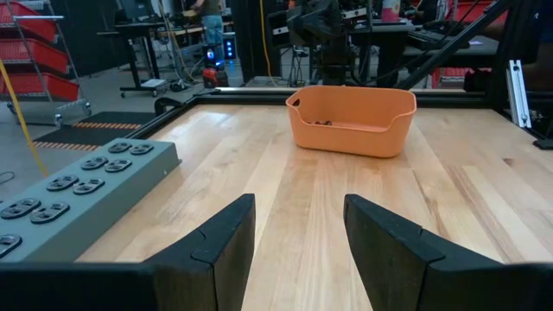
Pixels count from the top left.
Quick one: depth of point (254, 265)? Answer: 269 mm
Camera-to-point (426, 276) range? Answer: 58 mm
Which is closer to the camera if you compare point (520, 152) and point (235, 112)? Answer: Point (520, 152)
